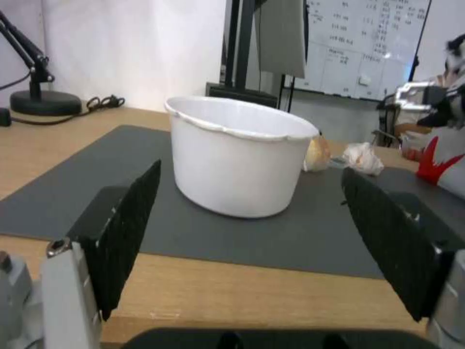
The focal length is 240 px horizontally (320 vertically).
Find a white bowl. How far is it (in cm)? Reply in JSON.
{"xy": [240, 151], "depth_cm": 26.0}
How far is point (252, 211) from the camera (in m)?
0.296
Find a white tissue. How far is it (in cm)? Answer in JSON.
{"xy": [359, 155], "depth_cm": 52.3}
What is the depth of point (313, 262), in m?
0.257
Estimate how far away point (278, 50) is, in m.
1.847
